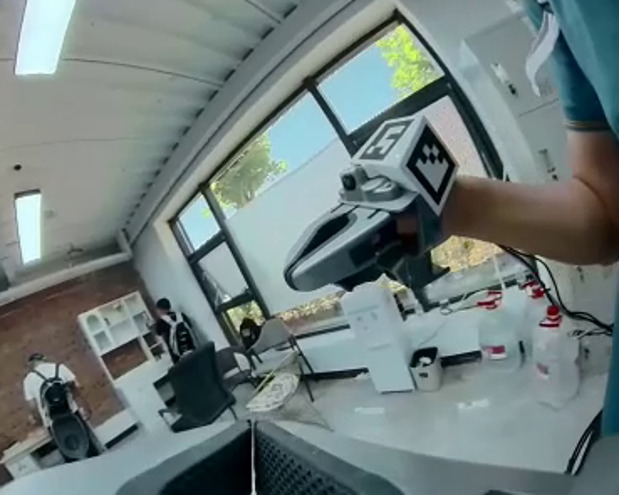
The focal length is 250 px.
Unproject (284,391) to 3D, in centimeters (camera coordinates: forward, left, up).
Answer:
(171.3, 15.5, -108.8)

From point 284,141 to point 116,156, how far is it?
1.827 meters

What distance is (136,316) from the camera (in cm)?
359.8

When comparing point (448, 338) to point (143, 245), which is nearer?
point (448, 338)

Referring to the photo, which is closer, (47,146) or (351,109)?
(47,146)

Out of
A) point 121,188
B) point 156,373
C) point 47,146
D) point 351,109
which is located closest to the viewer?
point 47,146

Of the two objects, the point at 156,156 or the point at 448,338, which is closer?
the point at 448,338

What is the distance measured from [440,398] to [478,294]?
885mm

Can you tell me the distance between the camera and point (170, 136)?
2546 mm

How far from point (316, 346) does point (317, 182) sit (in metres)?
1.770

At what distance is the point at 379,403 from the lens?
192.1cm

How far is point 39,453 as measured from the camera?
4.707 feet

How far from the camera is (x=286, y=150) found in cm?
279.2

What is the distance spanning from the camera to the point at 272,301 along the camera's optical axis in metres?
3.320

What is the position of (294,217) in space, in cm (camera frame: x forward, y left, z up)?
(292.8, 16.6, 34.6)

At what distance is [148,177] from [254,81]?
1896 millimetres

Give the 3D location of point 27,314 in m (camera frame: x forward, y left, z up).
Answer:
(2.251, 4.203, -0.816)

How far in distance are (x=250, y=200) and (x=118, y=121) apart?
1.729 meters

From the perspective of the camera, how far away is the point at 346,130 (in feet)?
8.002

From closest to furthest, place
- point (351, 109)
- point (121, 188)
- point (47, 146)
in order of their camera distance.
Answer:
point (47, 146) < point (351, 109) < point (121, 188)

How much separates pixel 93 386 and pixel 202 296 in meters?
2.412

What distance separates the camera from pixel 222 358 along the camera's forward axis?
2.884 metres

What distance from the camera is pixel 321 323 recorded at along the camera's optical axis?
3077 mm
